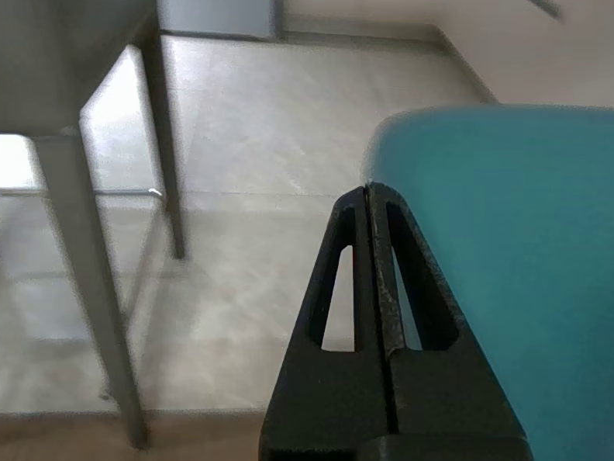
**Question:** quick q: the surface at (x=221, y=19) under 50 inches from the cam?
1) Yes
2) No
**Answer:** 2)

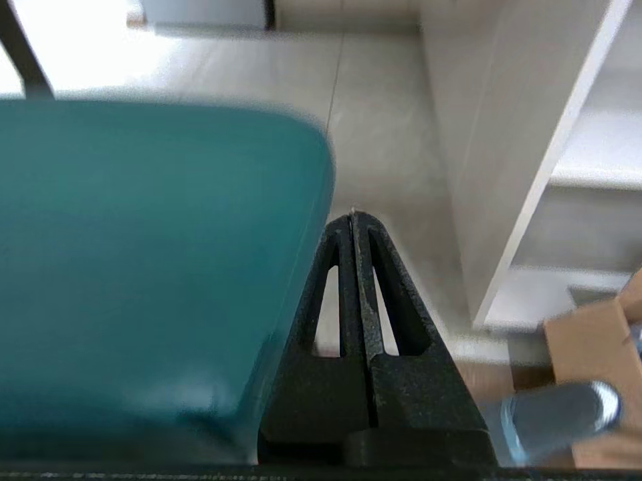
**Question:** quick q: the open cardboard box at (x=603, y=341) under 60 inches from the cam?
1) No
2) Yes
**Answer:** 2)

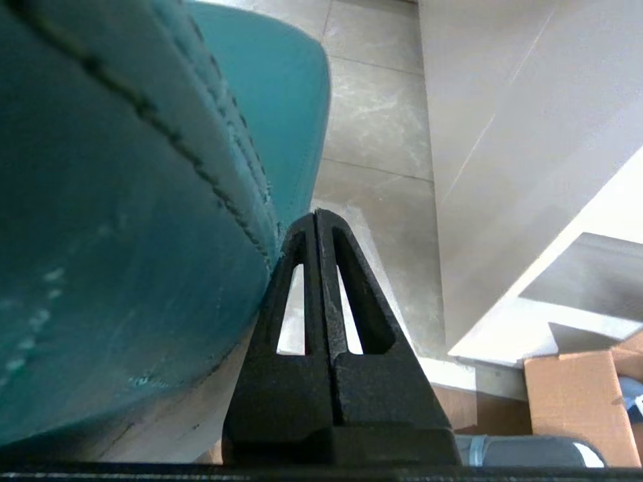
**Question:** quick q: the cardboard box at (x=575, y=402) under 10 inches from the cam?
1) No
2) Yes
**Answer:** 1)

